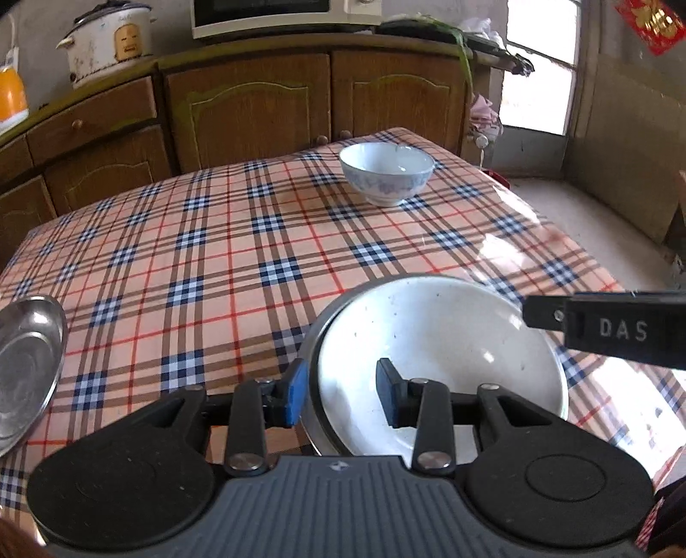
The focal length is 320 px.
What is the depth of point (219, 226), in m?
0.376
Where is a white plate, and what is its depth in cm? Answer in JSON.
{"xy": [450, 364], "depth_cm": 19.6}
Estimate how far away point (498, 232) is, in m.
0.364
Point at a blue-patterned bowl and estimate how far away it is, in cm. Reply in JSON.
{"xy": [386, 176], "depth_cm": 35.0}
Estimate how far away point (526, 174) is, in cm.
167.1
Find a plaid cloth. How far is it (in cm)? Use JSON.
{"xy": [214, 257], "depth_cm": 33.0}
